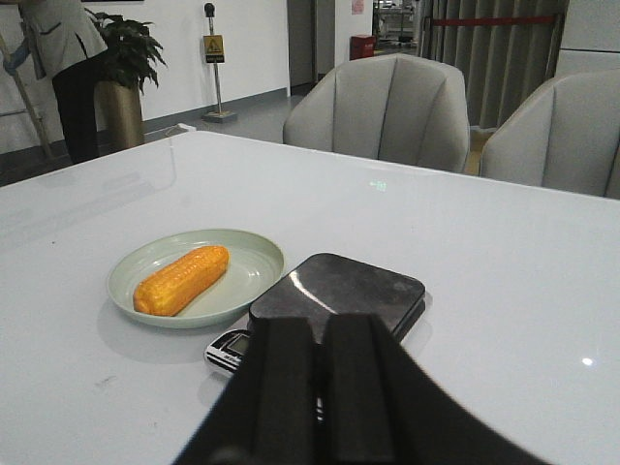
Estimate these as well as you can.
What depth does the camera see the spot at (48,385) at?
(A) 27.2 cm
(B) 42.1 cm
B

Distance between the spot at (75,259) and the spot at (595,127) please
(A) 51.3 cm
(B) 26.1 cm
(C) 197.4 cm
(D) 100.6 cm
D

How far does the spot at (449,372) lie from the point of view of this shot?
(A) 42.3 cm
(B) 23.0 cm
A

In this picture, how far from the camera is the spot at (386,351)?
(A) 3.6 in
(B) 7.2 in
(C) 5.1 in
A

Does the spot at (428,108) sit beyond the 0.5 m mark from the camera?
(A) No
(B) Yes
B

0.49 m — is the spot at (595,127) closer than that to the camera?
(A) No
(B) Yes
A

